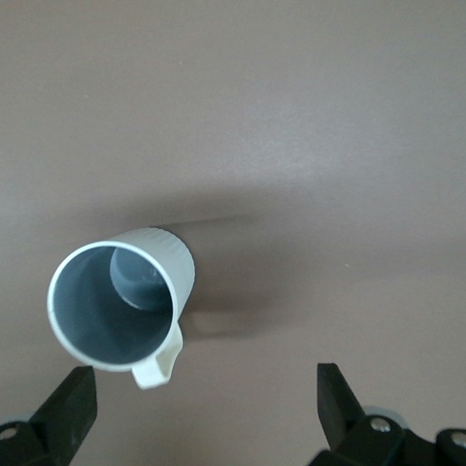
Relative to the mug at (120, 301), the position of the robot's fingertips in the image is lower.
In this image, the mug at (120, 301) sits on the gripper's left.
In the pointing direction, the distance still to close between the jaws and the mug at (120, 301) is 16.5 centimeters.
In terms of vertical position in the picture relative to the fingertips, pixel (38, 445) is further down.
